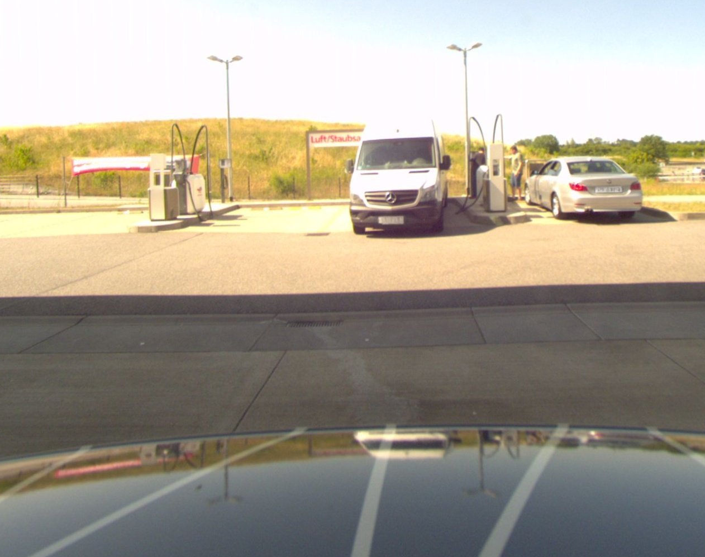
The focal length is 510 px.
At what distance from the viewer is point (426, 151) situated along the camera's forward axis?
38.9ft

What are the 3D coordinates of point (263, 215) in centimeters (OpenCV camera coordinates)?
(-262, -193, 1546)

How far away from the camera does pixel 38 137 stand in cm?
4597

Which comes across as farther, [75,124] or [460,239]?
[75,124]

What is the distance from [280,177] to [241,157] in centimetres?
876

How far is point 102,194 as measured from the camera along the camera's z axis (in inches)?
1376

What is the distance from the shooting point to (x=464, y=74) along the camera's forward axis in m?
15.9

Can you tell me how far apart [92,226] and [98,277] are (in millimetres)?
7292

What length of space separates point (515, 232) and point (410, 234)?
2.31 m

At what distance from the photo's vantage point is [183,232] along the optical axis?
12766 millimetres

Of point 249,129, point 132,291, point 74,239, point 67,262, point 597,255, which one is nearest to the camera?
point 132,291

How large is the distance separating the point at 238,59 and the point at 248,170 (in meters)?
23.2

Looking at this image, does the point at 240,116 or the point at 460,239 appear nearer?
the point at 460,239

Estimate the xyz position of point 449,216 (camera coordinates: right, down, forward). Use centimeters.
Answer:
(268, -169, 1361)

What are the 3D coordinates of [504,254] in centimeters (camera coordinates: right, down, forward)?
(263, -42, 863)

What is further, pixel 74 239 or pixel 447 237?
pixel 74 239

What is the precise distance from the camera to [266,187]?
36.8 metres

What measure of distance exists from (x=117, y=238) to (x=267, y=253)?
450 centimetres

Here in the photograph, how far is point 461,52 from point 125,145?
3878 centimetres

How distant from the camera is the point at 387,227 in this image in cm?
1001

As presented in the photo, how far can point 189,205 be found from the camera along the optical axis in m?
13.9

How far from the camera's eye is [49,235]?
44.3 ft

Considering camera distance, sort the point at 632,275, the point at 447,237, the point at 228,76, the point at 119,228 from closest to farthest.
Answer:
1. the point at 632,275
2. the point at 447,237
3. the point at 119,228
4. the point at 228,76
